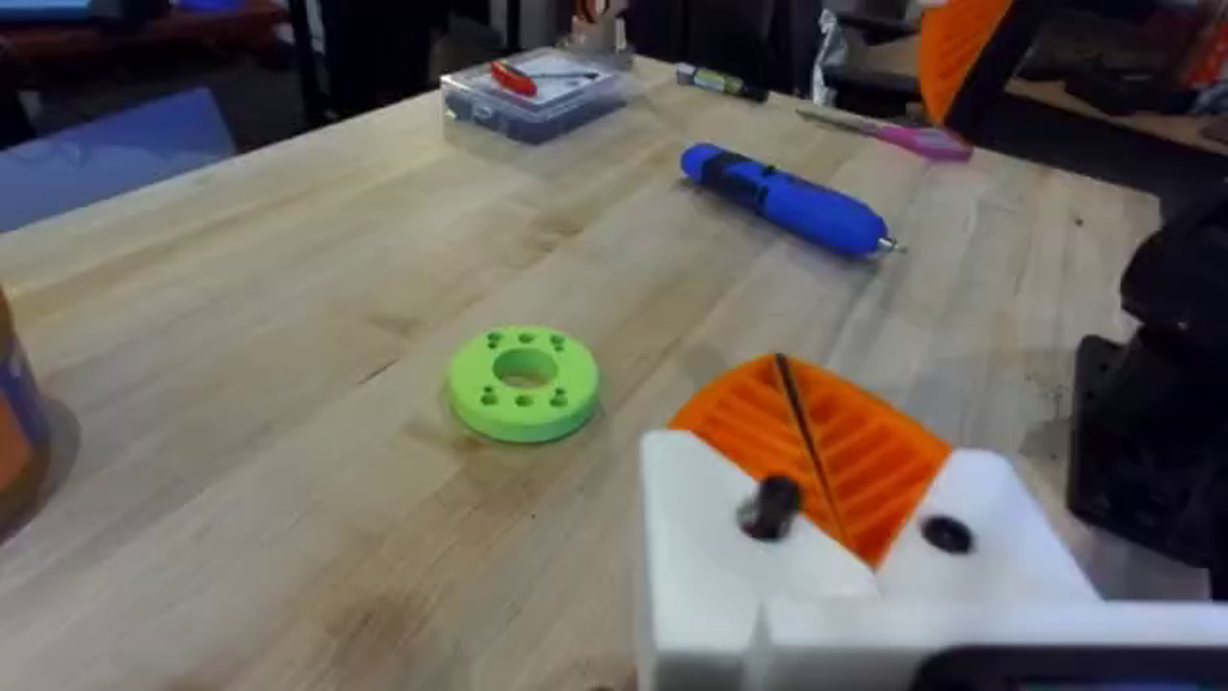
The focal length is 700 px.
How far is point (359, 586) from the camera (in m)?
0.31
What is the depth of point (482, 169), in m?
0.67
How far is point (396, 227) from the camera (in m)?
0.57
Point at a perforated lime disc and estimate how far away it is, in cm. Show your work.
Position in the image: (522, 371)
Edge pixels: (448, 383), (597, 383)
Span in pixels = 597 - 448 = 149 px
Real span ≈ 8.6 cm
Depth = focal length * real span / span in pixels = 700 * 8.6 / 149 = 40.4 cm
